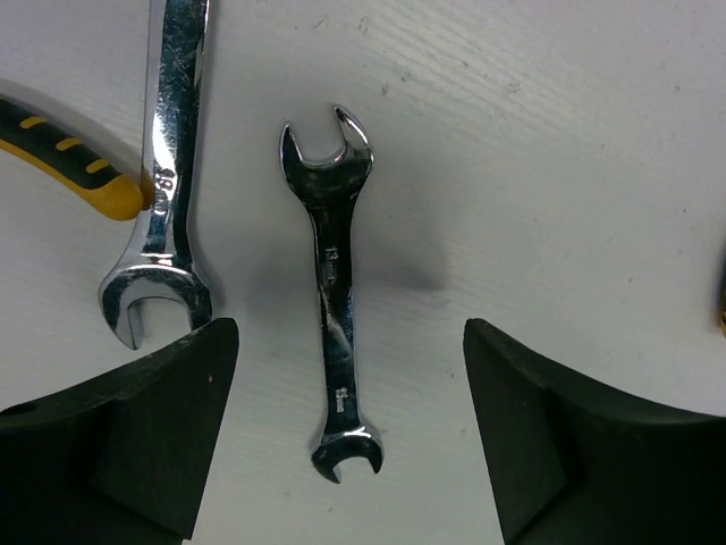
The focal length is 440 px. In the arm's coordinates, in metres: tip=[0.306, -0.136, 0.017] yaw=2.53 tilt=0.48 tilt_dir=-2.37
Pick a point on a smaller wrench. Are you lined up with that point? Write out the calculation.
Smaller wrench: pixel (335, 295)
Spot straight below the gripper: (346, 309)
Offset right in the picture: about -0.004 m
Offset up in the picture: about 0.006 m
Picture right, in the arm's axes = (cos(yaw), sin(yaw)) = (cos(2.53), sin(2.53)) = (-0.819, 0.574)
Picture up, in the arm's axes = (-sin(yaw), cos(yaw)) = (-0.574, -0.819)
Move = offset right * picture right + offset up * picture up = -0.004 * (-0.819, 0.574) + 0.006 * (-0.574, -0.819) = (0.000, -0.007) m
New position = tip + move = (0.306, -0.136) + (0.000, -0.007) = (0.306, -0.143) m
Distance to move = sqrt(0.000^2 + (-0.007)^2) = 0.007 m
Lined up (within 0.02 m)? 0.007 < 0.02, so yes
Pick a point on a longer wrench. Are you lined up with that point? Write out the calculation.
Longer wrench: pixel (169, 170)
Spot straight below the gripper: (346, 309)
Offset right in the picture: about -0.053 m
Offset up in the picture: about 0.052 m
Picture right, in the arm's axes = (cos(yaw), sin(yaw)) = (cos(2.53), sin(2.53)) = (-0.819, 0.574)
Picture up, in the arm's axes = (-sin(yaw), cos(yaw)) = (-0.574, -0.819)
Move = offset right * picture right + offset up * picture up = -0.053 * (-0.819, 0.574) + 0.052 * (-0.574, -0.819) = (0.014, -0.073) m
New position = tip + move = (0.306, -0.136) + (0.014, -0.073) = (0.320, -0.209) m
Distance to move = sqrt(0.014^2 + (-0.073)^2) = 0.074 m
Lined up (within 0.02 m)? 0.074 >= 0.02, so no
